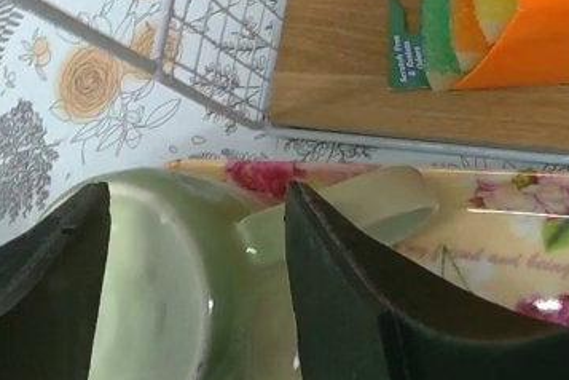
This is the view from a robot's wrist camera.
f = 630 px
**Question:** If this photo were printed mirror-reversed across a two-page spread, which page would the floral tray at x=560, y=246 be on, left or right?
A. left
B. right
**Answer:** A

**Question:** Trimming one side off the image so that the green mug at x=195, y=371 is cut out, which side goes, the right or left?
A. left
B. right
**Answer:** A

